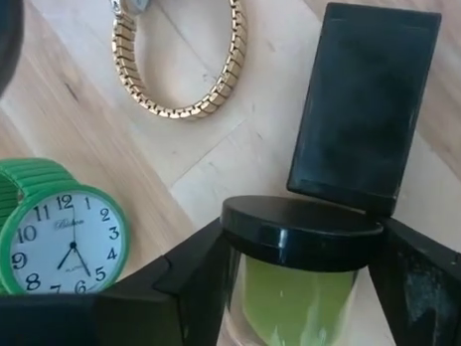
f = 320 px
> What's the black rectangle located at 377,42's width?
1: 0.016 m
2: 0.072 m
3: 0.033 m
3
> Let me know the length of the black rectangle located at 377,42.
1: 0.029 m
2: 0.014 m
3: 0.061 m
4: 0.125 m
3
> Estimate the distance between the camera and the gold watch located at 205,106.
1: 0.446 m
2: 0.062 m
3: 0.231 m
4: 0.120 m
4
